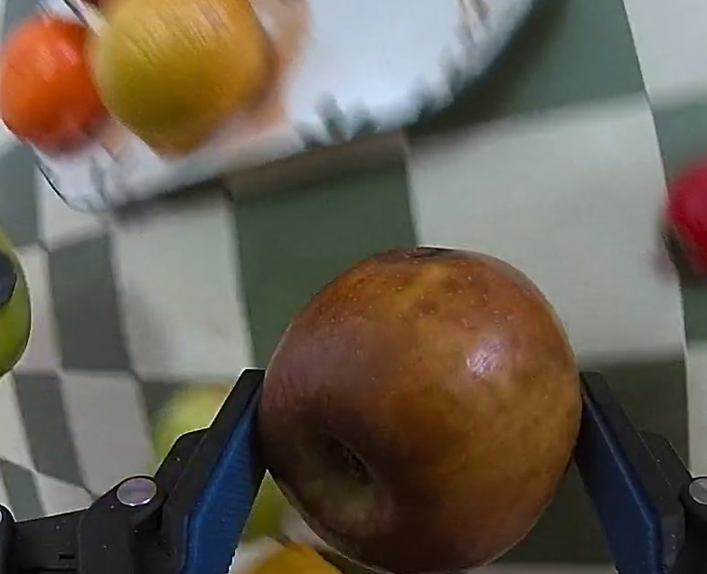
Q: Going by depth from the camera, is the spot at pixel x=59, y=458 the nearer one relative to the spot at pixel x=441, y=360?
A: no
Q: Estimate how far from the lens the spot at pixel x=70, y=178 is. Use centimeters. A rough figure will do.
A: 24 cm or so.
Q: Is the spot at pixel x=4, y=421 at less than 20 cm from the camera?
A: no
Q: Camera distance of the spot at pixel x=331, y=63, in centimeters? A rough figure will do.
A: Around 18 cm.
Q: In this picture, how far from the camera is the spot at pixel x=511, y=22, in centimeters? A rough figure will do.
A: Around 13 cm.
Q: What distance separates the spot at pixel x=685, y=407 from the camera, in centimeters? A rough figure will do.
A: The depth is 14 cm.
